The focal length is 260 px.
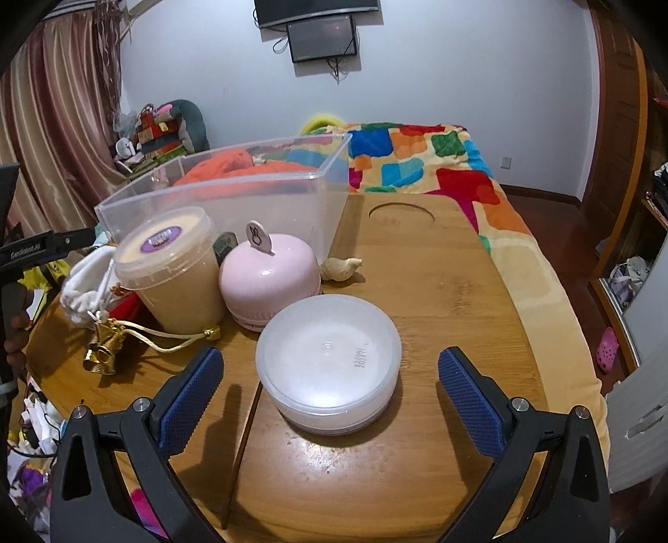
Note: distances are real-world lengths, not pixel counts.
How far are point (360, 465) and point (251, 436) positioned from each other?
2.06 inches

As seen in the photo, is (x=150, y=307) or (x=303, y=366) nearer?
(x=303, y=366)

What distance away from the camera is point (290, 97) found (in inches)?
54.72

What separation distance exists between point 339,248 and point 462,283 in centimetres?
10.5

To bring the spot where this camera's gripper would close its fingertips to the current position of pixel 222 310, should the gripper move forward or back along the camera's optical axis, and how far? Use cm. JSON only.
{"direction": "forward", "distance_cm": 2.4}

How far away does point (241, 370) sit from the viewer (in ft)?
0.429

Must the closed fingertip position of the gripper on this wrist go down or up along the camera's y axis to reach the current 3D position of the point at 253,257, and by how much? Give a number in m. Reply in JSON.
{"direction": "up", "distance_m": 0.048}

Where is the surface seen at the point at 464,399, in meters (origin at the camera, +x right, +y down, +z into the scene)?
(0.050, 0.044, 0.077)

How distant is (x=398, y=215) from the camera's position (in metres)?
0.260

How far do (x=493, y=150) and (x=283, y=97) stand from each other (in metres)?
1.499

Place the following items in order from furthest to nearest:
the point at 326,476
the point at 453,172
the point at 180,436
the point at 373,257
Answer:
the point at 453,172
the point at 373,257
the point at 326,476
the point at 180,436

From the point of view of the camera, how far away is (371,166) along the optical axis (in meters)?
0.703

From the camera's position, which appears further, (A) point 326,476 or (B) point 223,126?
(B) point 223,126

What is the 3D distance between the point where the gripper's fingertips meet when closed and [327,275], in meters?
0.065

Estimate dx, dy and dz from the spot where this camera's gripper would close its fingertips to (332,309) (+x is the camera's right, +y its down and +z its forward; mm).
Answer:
(1, -22, -15)

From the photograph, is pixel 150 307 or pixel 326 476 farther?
pixel 150 307

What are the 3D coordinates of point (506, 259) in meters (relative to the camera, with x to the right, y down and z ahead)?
(0.303, -0.031, 0.366)

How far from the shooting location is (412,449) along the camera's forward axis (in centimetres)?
9.3

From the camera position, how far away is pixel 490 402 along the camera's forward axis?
62 millimetres

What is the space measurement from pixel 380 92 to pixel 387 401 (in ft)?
5.690

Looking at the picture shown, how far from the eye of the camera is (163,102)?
1.377 m

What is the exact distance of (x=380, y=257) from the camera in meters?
0.203

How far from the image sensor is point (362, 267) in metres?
0.194

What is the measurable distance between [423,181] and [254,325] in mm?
573

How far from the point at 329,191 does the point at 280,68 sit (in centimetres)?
170.2

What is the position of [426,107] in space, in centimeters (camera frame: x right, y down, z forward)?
(62.8, -109.7, 131.0)

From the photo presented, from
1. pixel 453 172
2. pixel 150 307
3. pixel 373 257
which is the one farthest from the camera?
pixel 453 172
